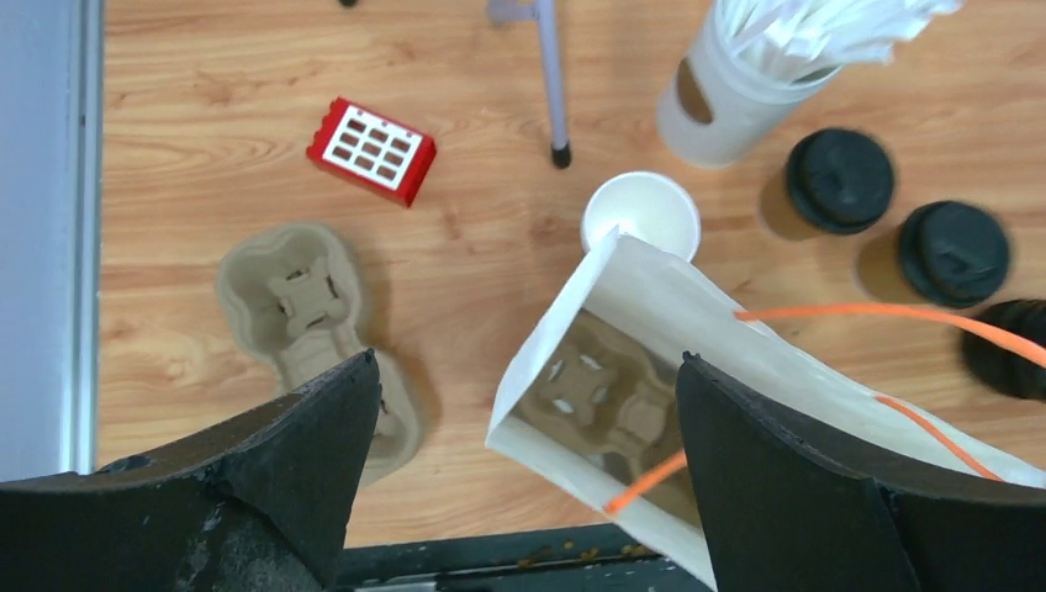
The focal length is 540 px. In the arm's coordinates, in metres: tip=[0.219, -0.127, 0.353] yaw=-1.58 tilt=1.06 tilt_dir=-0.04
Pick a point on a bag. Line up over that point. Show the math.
Bag: pixel (582, 418)
Spot straight below the gripper: (510, 383)
Error right in the image: about 0.064 m
Error up in the image: about -0.030 m
Image right, in the arm's axes = (cos(yaw), sin(yaw)) = (cos(-1.58), sin(-1.58)) = (-0.009, -1.000)
Image up, in the arm's axes = (-sin(yaw), cos(yaw)) = (1.000, -0.009)
Move = error right * image right + error up * image up = 0.064 * (-0.009, -1.000) + (-0.030) * (1.000, -0.009) = (-0.031, -0.064) m
New position = tip + move = (0.219, -0.127) + (-0.031, -0.064) = (0.188, -0.191) m
Length of the move = sqrt((-0.031)^2 + (-0.064)^2) = 0.071 m
Lined up before moving (within 0.02 m)? 0.071 >= 0.02, so no
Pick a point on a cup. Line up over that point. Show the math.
Cup: pixel (640, 202)
Spot straight below the gripper: (510, 383)
Error right in the image: about 0.099 m
Error up in the image: about 0.141 m
Image right, in the arm's axes = (cos(yaw), sin(yaw)) = (cos(-1.58), sin(-1.58)) = (-0.009, -1.000)
Image up, in the arm's axes = (-sin(yaw), cos(yaw)) = (1.000, -0.009)
Move = error right * image right + error up * image up = 0.099 * (-0.009, -1.000) + 0.141 * (1.000, -0.009) = (0.140, -0.100) m
New position = tip + move = (0.219, -0.127) + (0.140, -0.100) = (0.359, -0.227) m
Length of the move = sqrt(0.140^2 + (-0.100)^2) = 0.172 m
Lined up before moving (within 0.02 m)? 0.172 >= 0.02, so no
